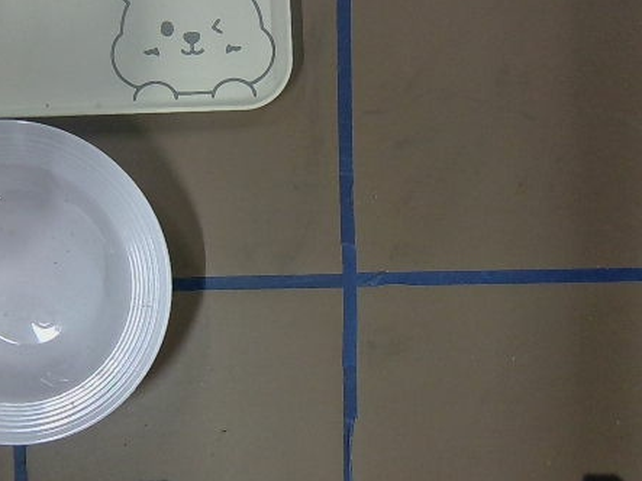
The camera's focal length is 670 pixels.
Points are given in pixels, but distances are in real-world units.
The point at (199, 354) and the point at (280, 261) are 9 cm apart.
The distance between the lens and the point at (60, 219) is 49 cm.
The camera sees the point at (199, 354) at a depth of 49 cm.
The camera is separated from the point at (280, 261) by 49 cm.
In the real scene, the point at (7, 197) and the point at (342, 467) are separated by 31 cm, point to point.
